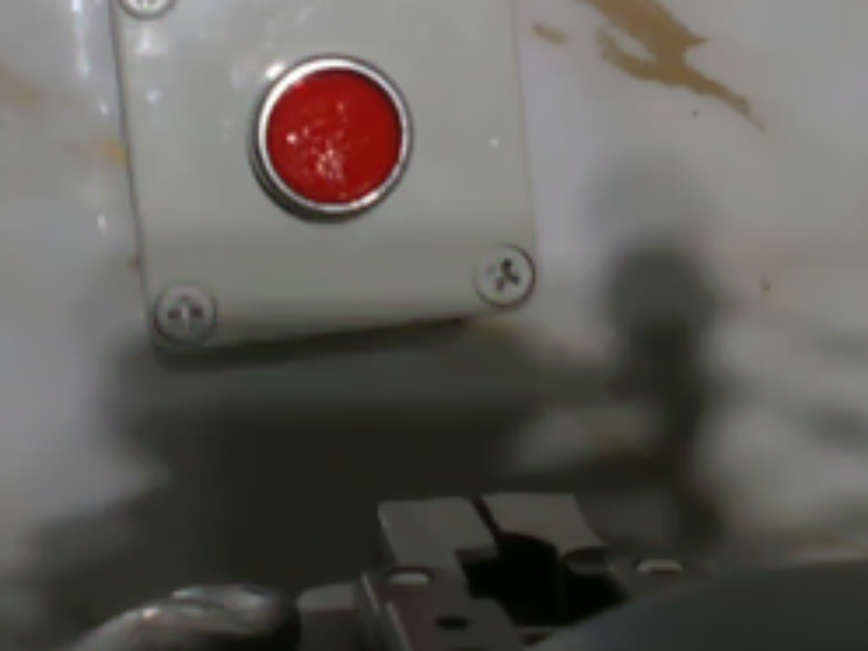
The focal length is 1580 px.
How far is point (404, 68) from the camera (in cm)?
29.4
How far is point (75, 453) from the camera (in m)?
0.382
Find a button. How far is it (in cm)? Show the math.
Position in the image: (334, 110)
Opposite edges: (332, 57), (332, 215)
Size in the image = 215 - 57 = 158 px
Physical size: about 2.9 cm
Depth = focal length * physical size / size in the image = 1580 * 2.9 / 158 = 29.0 cm
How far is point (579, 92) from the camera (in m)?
0.380
